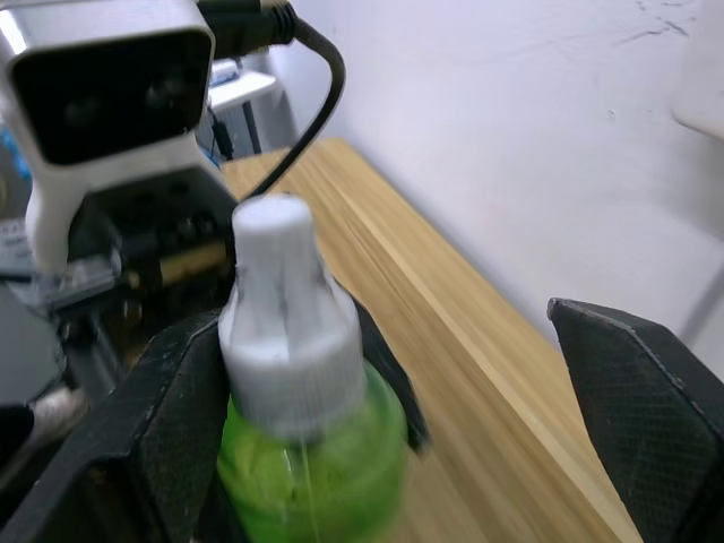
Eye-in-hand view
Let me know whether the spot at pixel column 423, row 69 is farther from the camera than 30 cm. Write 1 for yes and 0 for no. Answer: 1
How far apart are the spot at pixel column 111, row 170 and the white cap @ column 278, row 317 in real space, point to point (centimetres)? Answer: 7.9
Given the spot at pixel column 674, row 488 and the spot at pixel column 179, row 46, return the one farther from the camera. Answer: spot at pixel column 179, row 46
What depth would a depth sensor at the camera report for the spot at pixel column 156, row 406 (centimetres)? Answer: 6.2
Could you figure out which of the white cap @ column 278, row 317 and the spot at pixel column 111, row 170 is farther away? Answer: spot at pixel column 111, row 170
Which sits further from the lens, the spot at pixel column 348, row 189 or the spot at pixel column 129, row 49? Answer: spot at pixel column 348, row 189
